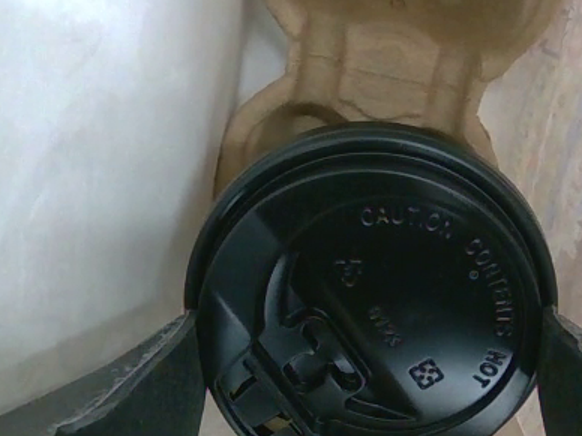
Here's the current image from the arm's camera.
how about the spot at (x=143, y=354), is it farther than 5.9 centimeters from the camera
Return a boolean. true
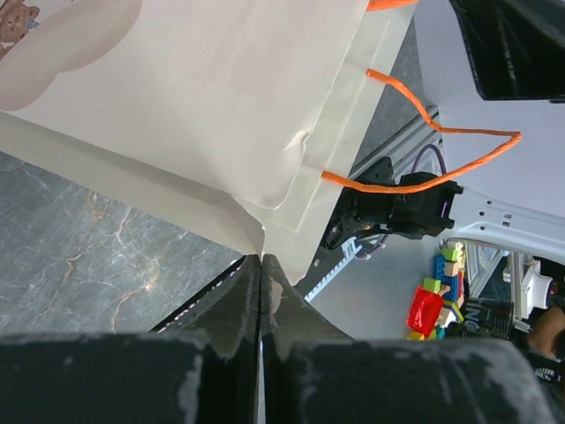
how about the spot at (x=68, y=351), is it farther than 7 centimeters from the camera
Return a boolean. false
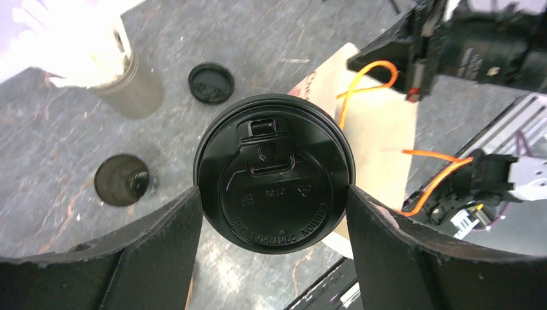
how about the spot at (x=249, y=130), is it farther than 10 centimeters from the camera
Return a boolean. true
